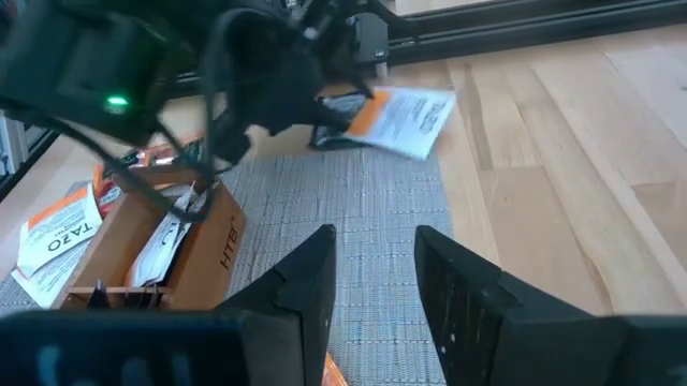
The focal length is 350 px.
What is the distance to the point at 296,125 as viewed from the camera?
0.343m

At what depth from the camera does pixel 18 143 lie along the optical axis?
1.302ft

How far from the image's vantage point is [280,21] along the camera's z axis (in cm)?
19.5

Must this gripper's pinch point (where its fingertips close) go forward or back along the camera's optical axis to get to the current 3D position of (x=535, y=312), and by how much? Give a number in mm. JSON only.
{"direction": "back", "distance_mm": 49}

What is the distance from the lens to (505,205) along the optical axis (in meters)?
0.240

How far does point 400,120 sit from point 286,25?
0.138 metres

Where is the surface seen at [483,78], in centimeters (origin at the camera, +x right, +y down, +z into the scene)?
(13.6, -10.8, 33.6)

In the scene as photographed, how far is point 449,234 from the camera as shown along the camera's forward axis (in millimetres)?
234

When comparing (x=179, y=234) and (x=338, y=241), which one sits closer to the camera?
(x=179, y=234)

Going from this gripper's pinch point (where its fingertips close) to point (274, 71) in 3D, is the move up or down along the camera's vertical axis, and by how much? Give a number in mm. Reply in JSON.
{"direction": "up", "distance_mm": 88}

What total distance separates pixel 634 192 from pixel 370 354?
201 mm

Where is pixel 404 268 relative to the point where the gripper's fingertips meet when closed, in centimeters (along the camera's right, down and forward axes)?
(2.9, 3.2, 11.6)

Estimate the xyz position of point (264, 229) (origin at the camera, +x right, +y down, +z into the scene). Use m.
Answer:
(-0.060, 0.030, 0.267)

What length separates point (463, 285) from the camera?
2.91 inches

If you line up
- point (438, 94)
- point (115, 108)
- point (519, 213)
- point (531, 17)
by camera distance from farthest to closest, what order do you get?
1. point (531, 17)
2. point (438, 94)
3. point (519, 213)
4. point (115, 108)

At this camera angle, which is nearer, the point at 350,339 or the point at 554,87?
the point at 350,339

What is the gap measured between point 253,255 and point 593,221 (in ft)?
0.747

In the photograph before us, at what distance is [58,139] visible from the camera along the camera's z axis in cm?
42.1

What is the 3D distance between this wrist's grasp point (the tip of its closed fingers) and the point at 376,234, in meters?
0.137

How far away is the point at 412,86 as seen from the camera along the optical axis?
0.349m

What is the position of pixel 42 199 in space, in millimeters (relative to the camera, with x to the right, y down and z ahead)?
(-303, 10, 349)

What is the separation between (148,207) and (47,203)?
17.8cm

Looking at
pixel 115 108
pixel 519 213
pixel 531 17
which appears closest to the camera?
pixel 115 108

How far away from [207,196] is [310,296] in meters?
0.163

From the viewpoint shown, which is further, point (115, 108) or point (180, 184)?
point (180, 184)

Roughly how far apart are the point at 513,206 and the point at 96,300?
0.257m

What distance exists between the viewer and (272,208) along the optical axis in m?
0.280
